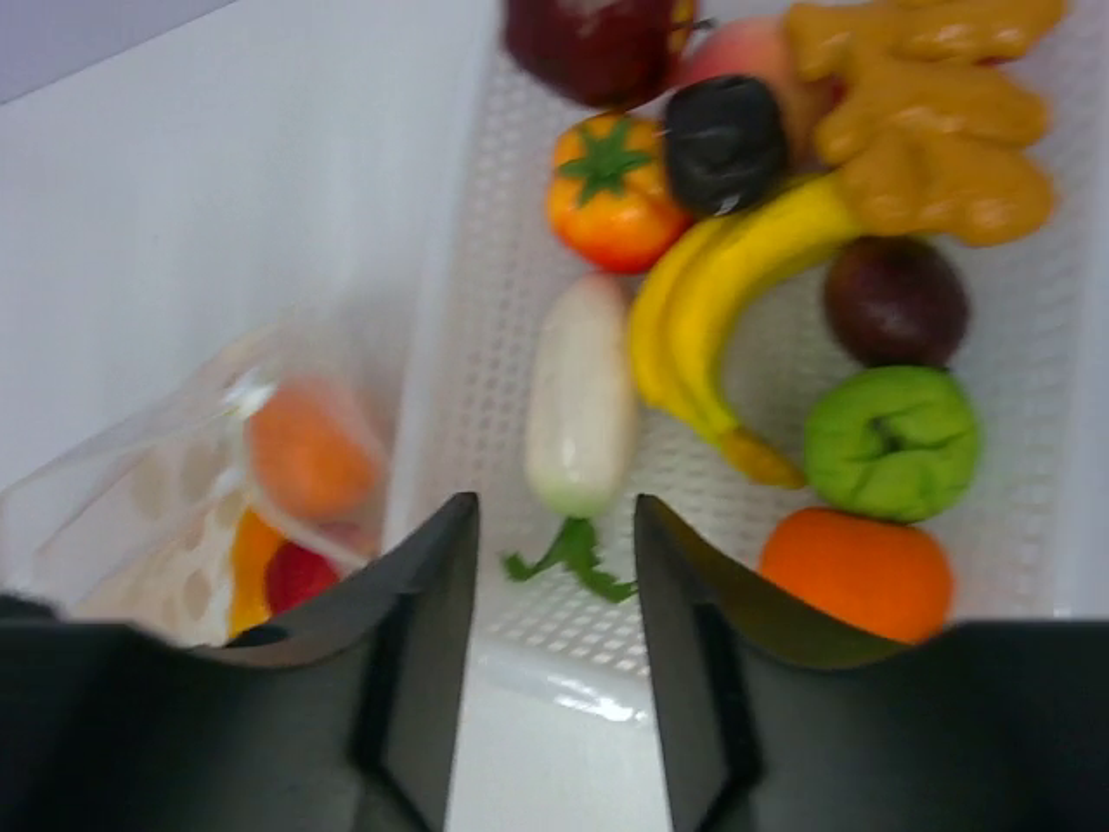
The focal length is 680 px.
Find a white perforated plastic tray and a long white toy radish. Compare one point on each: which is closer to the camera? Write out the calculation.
White perforated plastic tray: at (1040, 486), depth ≈ 24.6 cm
Long white toy radish: at (581, 399), depth ≈ 33.1 cm
Compare the depths: 24.6 < 33.1
Closer: white perforated plastic tray
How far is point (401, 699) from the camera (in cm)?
7.6
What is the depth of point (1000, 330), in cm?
27.0
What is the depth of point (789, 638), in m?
0.072
